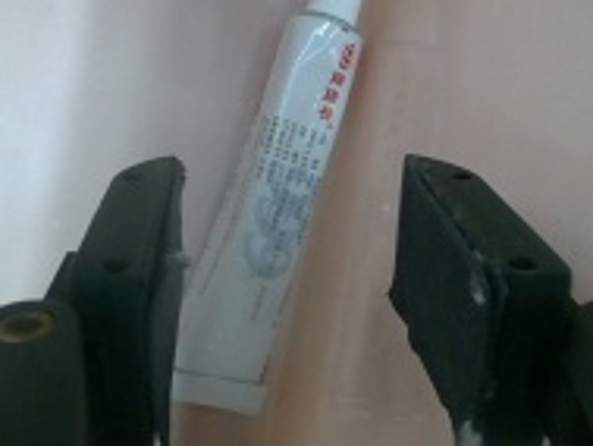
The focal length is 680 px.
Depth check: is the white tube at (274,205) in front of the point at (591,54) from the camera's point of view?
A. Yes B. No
B.
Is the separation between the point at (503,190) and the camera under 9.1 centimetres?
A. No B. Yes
A.
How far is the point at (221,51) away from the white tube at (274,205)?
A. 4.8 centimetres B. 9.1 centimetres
A.
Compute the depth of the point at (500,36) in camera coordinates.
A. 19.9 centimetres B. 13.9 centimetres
B.
